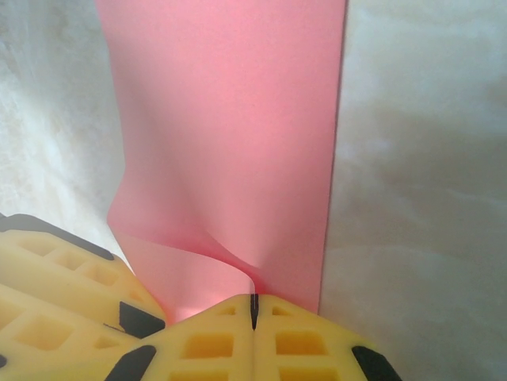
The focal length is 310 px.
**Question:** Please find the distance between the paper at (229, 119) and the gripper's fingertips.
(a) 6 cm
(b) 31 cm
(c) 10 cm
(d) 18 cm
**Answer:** a

